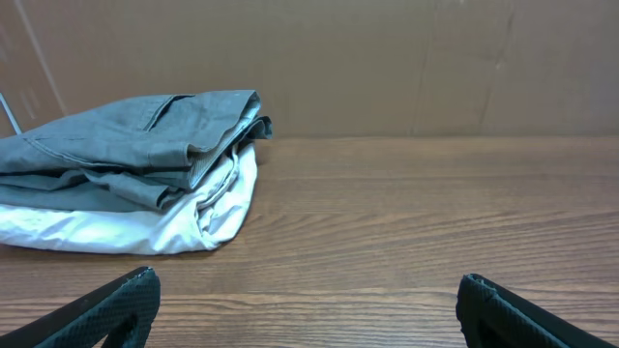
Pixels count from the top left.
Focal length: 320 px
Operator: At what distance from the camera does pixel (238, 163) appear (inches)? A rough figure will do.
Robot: 17 inches
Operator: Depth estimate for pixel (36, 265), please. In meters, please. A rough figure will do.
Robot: 0.32 meters
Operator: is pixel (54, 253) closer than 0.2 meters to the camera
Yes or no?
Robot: no
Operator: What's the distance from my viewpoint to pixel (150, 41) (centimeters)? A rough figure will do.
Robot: 52 centimeters
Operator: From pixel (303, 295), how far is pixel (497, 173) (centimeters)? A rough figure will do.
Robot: 39 centimeters
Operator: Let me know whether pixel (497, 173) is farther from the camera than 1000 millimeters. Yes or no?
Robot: no
